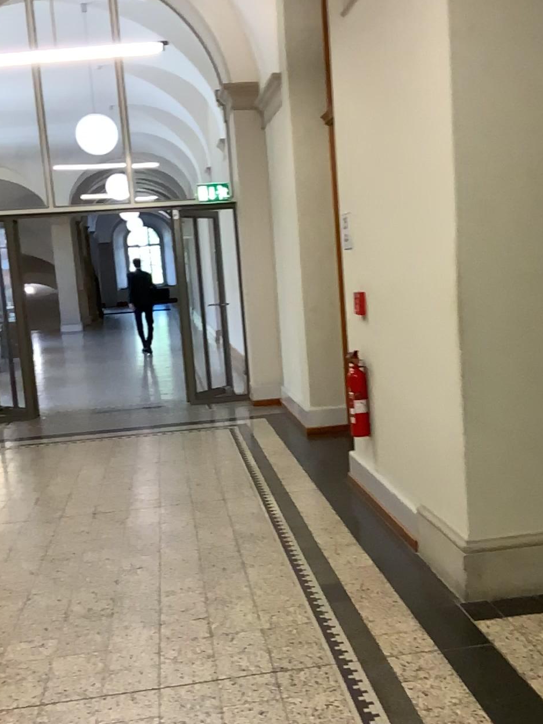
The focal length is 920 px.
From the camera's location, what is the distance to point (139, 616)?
152 inches

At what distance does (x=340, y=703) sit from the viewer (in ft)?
9.66

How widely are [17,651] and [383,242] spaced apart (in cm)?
264

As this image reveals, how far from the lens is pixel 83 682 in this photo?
129 inches

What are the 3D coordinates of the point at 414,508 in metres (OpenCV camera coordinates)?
(0.69, 0.71, 4.44)

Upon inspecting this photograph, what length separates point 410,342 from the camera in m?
4.41

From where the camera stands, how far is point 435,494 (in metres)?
4.11

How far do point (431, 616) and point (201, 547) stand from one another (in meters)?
1.51

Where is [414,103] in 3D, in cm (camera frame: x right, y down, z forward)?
(60, -109, 391)

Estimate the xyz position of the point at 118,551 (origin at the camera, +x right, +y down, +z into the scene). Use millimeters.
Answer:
(-791, 982, 4773)

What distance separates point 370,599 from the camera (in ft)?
12.5

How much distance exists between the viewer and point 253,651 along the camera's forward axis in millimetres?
3414

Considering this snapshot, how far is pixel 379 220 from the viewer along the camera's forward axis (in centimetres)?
484

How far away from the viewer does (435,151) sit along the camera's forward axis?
3.69 metres
